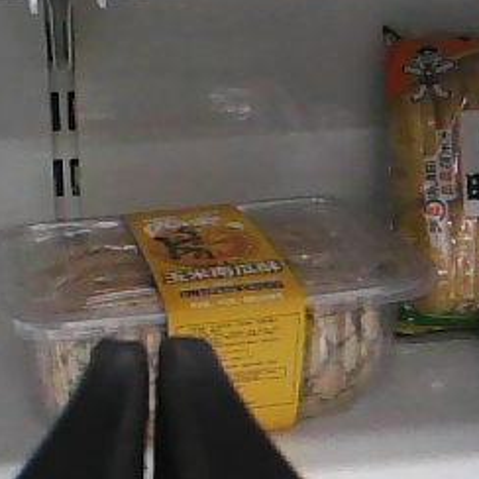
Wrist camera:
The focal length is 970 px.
Compared to 5 in, is the yellow label at (230, 291) wider?
no

